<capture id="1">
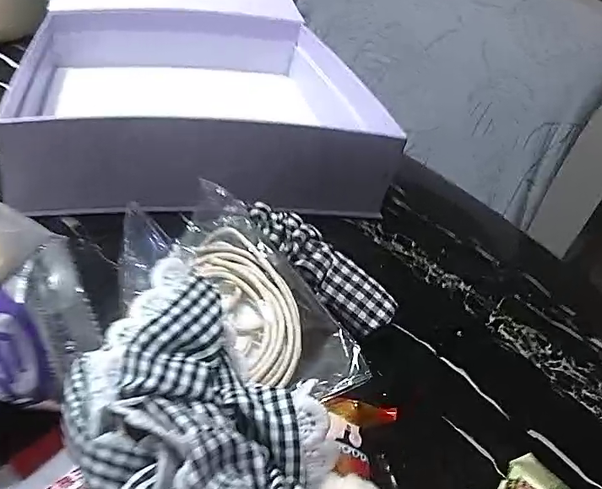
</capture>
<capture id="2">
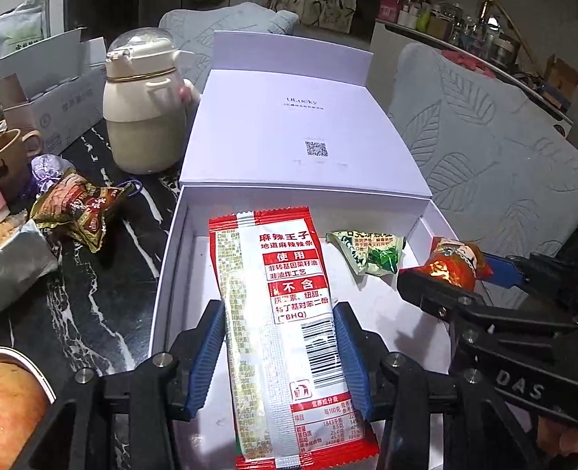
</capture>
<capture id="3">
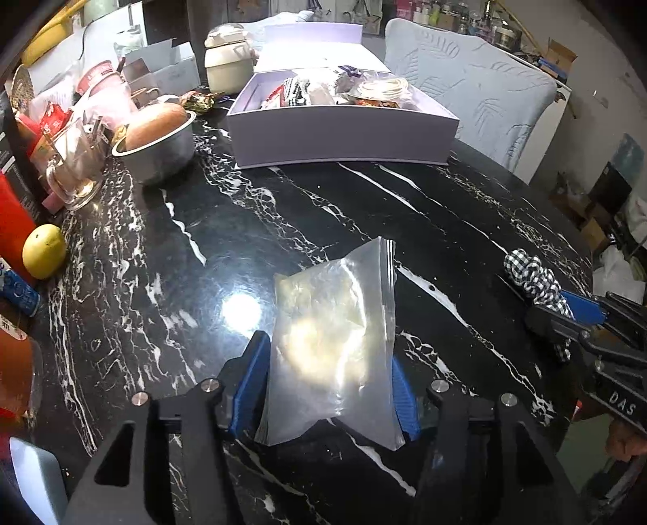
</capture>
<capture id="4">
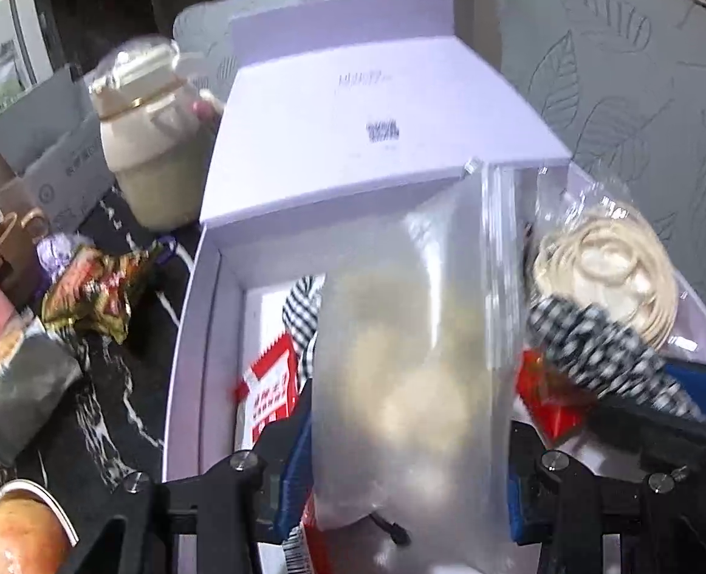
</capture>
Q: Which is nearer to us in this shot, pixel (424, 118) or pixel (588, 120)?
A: pixel (424, 118)
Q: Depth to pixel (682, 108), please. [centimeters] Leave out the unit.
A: 24.9
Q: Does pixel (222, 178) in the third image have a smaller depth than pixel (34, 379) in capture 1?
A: no
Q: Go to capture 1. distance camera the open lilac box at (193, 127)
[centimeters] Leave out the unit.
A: 25.1
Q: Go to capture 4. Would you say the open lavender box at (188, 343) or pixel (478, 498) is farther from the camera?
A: open lavender box at (188, 343)
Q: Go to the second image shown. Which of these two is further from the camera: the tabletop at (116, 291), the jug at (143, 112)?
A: jug
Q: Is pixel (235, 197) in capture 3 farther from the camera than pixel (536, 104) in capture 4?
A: no
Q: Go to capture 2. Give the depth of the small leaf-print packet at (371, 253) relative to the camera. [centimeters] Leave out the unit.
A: 22.4
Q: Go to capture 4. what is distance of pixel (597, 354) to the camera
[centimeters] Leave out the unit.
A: 9.3
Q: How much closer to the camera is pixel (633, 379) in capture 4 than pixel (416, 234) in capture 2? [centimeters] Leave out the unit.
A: 16.5
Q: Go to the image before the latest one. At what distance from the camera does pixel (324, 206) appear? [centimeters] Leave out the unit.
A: 18.3
